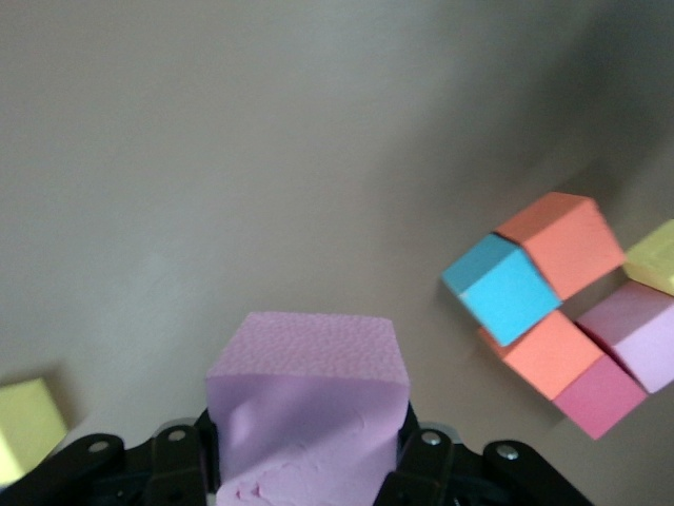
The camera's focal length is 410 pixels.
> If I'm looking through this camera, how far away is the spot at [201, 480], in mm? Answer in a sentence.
The spot at [201, 480] is at a depth of 90 millimeters.
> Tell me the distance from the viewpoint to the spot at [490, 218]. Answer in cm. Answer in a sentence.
The spot at [490, 218] has a depth from the camera of 36.6 centimeters.
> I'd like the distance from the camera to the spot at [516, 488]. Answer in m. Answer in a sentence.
The spot at [516, 488] has a depth from the camera of 0.093 meters.
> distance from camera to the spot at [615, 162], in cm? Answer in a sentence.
The depth of the spot at [615, 162] is 35.6 centimeters.
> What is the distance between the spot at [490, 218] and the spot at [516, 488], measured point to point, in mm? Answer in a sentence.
The distance of the spot at [490, 218] from the spot at [516, 488] is about 302 millimeters.
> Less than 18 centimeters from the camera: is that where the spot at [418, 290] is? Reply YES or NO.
NO
